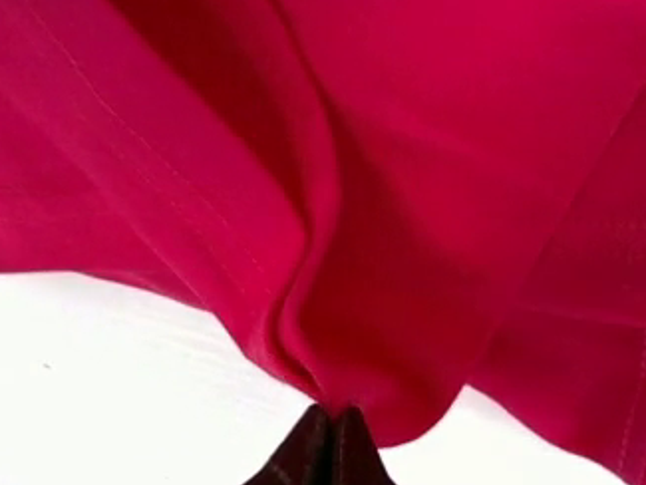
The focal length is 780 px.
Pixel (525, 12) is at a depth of 0.143 m.
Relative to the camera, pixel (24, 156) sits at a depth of 0.194 m.
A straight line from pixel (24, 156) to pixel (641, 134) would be 0.140 m long.
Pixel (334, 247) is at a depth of 0.170 m.
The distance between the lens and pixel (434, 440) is 0.212 m.
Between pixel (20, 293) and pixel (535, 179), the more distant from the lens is pixel (20, 293).
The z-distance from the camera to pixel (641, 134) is 0.144 m.
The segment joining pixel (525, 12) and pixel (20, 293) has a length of 0.170 m.
